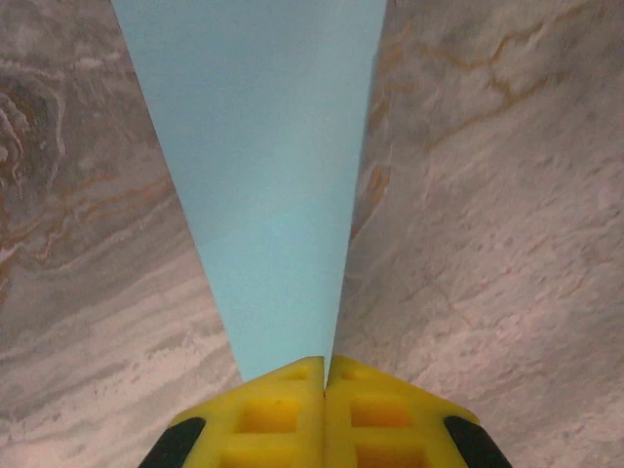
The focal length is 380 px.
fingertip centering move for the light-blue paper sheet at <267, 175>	left 1.7 cm, up 3.7 cm
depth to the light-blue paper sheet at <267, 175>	11.7 cm
